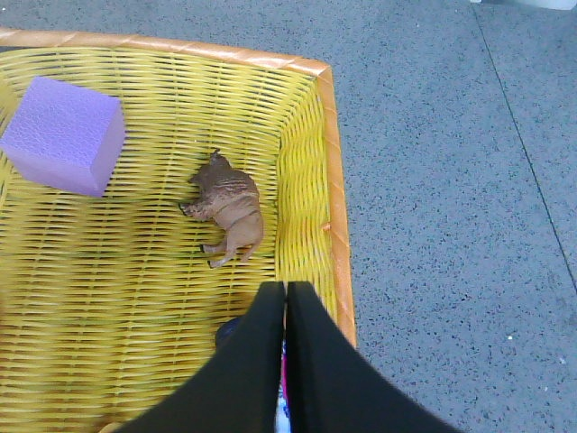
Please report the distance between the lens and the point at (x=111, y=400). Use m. Estimated at 0.300 meters.
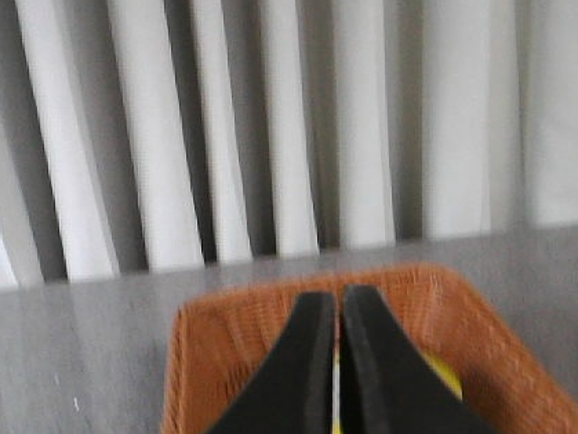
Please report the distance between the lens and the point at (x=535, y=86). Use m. Estimated at 0.780 meters.
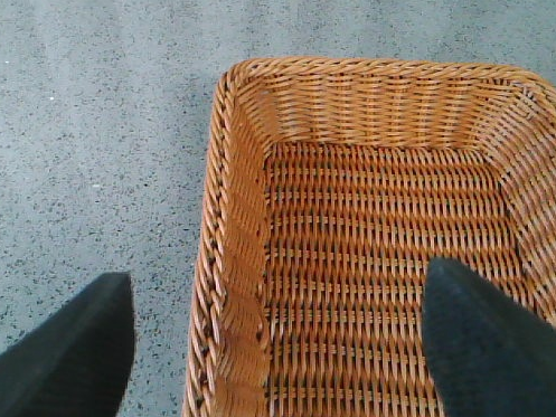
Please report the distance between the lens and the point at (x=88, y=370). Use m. Estimated at 0.091 meters.
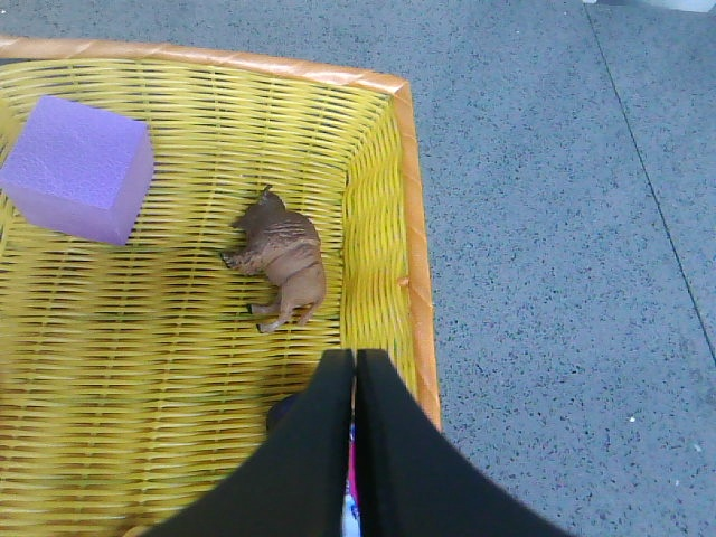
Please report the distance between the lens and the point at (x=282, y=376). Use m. Estimated at 0.339 meters.
